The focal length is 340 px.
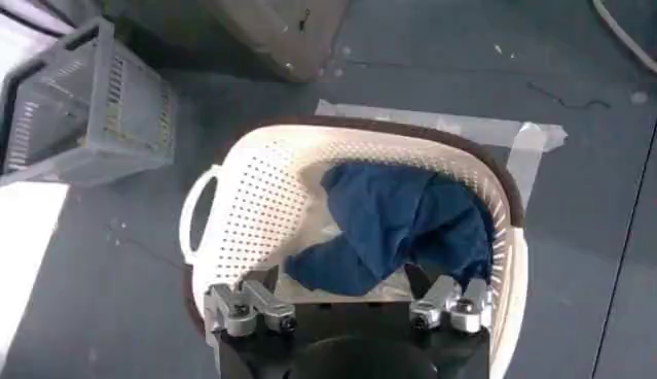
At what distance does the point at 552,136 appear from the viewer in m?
0.517

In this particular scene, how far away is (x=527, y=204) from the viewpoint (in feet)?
1.684

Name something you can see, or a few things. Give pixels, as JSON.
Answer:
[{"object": "blue cloth", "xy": [406, 228]}, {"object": "floor", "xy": [591, 180]}, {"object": "basket", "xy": [258, 197]}]

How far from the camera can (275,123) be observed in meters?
0.458

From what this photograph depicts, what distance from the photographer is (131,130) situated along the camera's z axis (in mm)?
689

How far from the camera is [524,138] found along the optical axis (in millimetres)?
534

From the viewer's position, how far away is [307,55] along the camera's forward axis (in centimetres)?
65.5

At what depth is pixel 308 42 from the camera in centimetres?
64.6
